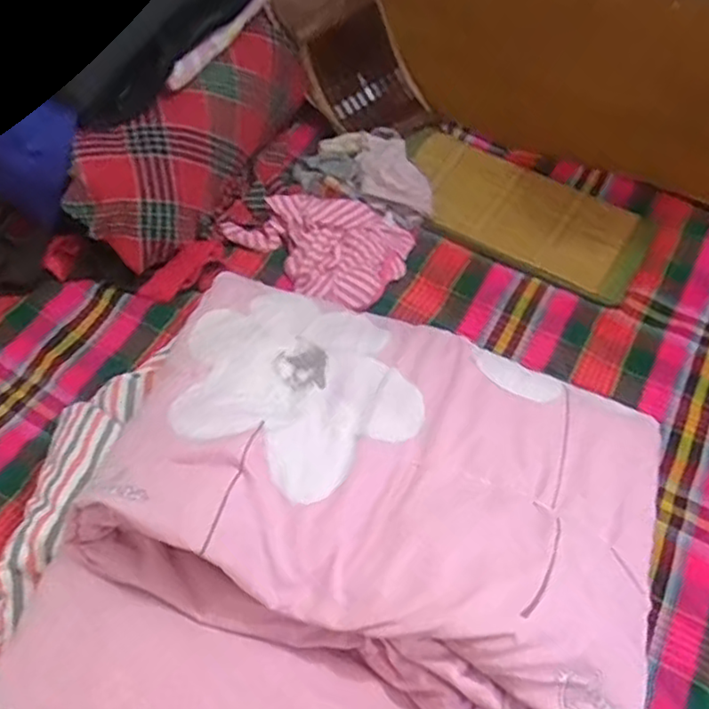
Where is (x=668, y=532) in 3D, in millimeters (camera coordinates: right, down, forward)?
(397, 225, 854)

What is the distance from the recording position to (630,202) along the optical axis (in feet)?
4.03

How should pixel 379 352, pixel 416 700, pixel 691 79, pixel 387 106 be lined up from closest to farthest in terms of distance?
pixel 416 700 < pixel 379 352 < pixel 691 79 < pixel 387 106

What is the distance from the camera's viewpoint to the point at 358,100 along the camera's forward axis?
50.56 inches

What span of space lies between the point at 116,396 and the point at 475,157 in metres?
0.75

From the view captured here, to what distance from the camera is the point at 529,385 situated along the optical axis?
2.544ft

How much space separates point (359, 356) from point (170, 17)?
63.2 centimetres

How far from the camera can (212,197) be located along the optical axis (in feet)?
3.74

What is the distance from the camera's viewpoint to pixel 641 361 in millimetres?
1016

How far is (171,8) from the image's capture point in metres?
1.01

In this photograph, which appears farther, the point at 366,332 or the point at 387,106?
the point at 387,106

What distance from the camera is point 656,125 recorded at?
4.261 ft

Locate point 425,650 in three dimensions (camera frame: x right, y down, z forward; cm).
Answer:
(6.1, 25.4, 58.0)

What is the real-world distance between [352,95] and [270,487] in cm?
91.7

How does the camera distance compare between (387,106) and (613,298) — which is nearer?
(613,298)

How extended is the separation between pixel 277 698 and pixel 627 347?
2.377 feet

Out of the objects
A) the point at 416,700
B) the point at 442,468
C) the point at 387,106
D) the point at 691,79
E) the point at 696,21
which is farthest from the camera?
the point at 387,106

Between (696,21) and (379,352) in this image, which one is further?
(696,21)

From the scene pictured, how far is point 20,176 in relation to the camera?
3.403ft

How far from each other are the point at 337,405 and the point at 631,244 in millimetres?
689

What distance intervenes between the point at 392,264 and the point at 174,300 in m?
0.35

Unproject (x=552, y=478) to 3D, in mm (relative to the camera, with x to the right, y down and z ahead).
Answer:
(206, 128, 699)

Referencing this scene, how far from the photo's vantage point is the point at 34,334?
102.1 cm
